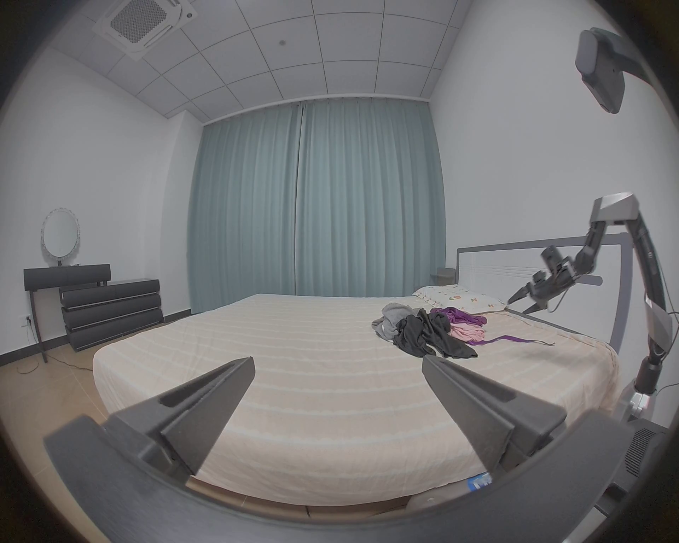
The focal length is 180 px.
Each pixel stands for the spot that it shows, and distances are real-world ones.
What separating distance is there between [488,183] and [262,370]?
1.798 meters

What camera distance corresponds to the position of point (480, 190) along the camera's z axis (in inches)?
47.46

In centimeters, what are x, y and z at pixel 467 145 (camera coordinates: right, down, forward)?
(117.4, -114.9, 125.0)

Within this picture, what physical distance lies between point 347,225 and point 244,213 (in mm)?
1244

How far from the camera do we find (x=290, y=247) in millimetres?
1997

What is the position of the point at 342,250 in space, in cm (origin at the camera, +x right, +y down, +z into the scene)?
(4.3, -22.3, 196.5)

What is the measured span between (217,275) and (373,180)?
87.61 inches

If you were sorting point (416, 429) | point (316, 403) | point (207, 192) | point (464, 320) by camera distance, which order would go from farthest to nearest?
point (207, 192)
point (464, 320)
point (316, 403)
point (416, 429)

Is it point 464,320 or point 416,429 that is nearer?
point 416,429

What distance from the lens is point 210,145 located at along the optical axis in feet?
6.570

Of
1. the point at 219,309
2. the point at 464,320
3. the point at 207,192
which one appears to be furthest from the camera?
the point at 207,192

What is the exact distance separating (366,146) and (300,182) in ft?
2.904

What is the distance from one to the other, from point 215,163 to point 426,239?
2915mm

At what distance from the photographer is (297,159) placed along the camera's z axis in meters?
1.933

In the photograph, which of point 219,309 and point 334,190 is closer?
point 219,309

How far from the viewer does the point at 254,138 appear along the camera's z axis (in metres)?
1.952

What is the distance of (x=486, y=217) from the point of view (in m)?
1.164

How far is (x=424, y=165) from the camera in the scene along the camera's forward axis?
1.844m

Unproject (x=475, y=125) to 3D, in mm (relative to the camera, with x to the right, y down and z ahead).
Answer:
(1162, -1247, 1063)

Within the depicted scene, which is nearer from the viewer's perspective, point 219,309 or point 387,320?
point 387,320

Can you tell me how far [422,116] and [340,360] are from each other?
9.184 ft

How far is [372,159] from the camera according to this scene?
6.167ft

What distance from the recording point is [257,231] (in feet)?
6.590
